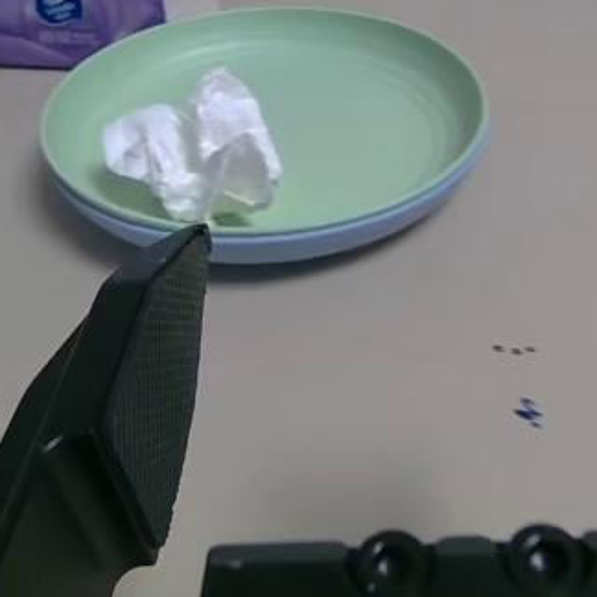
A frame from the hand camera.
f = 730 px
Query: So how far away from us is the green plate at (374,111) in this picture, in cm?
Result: 36.9 centimetres
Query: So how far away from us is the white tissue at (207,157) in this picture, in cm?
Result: 27.3 centimetres
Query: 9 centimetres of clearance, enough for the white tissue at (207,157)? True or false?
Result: true
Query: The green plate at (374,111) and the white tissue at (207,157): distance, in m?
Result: 0.119 metres
